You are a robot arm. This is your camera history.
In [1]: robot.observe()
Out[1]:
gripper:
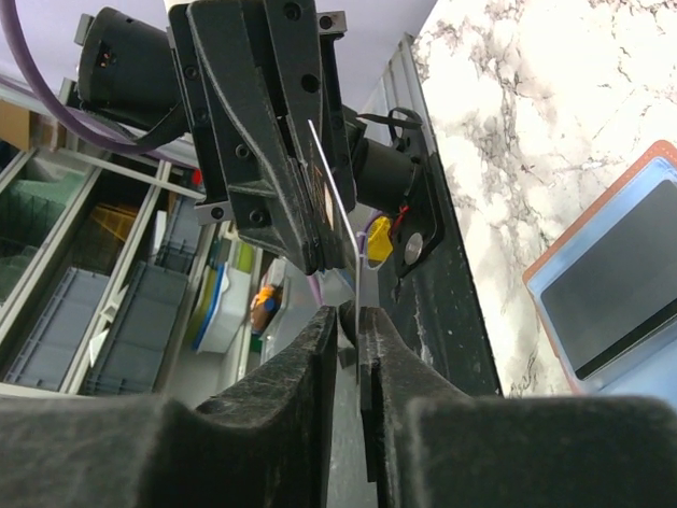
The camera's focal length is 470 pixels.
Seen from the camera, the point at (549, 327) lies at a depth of 9.3 in.
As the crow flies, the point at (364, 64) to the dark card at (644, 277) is 22.9 in.
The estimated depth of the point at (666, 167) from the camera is 7.8 in.
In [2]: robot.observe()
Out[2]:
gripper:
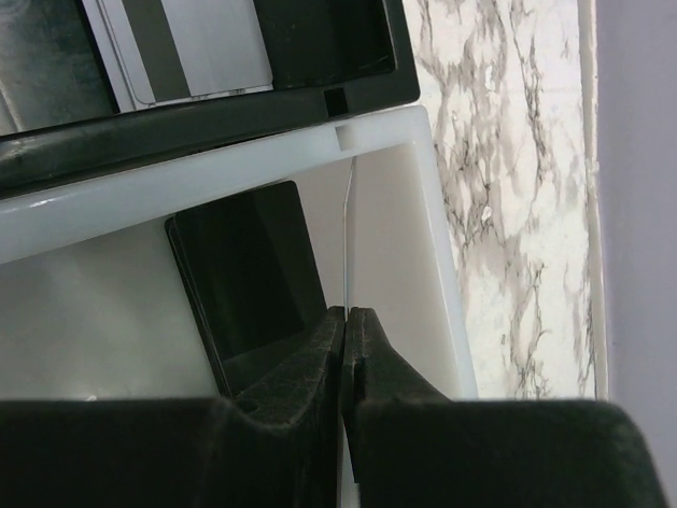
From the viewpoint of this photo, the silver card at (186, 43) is 6.6 in away.
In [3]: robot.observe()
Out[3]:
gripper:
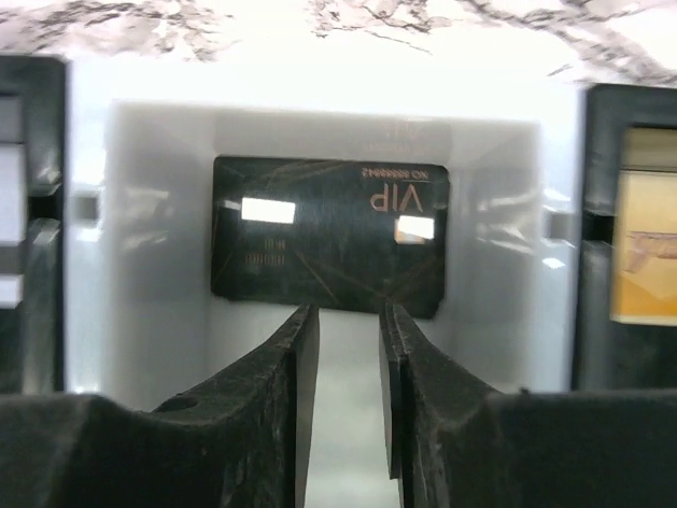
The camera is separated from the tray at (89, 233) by 4.5 in.
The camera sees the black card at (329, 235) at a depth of 7.2 in.
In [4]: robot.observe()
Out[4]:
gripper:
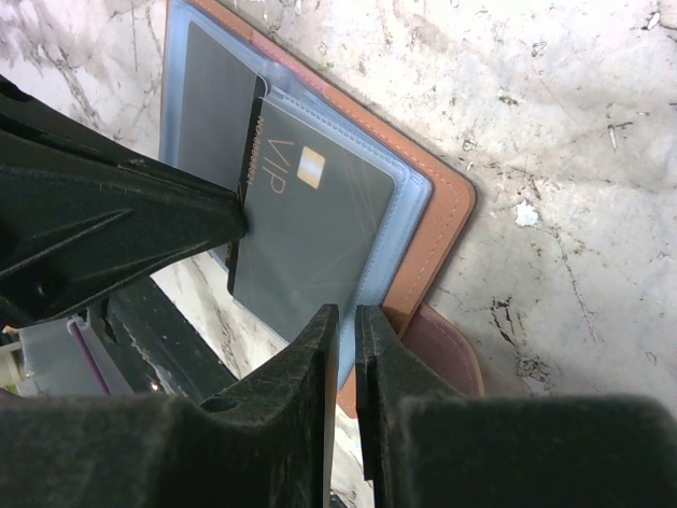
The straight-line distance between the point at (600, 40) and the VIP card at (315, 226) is 3.7 in.
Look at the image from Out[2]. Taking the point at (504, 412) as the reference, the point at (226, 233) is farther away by 6.0 in.
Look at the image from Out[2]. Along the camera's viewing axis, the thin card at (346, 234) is 7.3 in out.
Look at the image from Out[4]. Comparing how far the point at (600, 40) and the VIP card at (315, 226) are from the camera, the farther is the VIP card at (315, 226).
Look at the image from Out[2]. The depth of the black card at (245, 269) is 7.6 in.
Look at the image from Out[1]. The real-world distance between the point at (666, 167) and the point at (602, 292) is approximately 2.5 in.
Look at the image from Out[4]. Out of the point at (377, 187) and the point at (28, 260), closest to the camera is the point at (377, 187).
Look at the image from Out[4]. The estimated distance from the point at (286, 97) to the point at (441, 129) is 2.3 in.
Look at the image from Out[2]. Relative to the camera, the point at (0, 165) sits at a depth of 3.3 in.
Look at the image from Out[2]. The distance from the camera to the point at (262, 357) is 7.8 in.
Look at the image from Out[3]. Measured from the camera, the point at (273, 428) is 3.1 in away.
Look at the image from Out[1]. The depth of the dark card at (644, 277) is 7.6 in.
